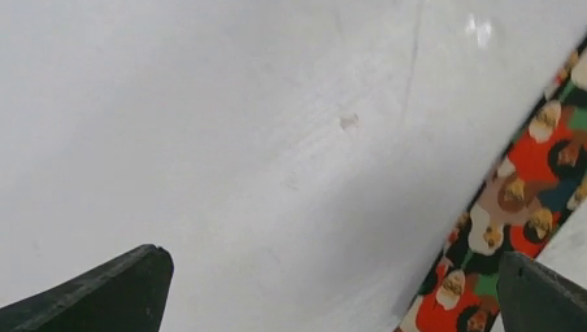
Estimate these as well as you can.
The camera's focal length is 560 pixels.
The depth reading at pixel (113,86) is 296 mm.
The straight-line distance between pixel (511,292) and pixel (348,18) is 170 mm.
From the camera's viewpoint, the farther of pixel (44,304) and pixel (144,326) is pixel (144,326).
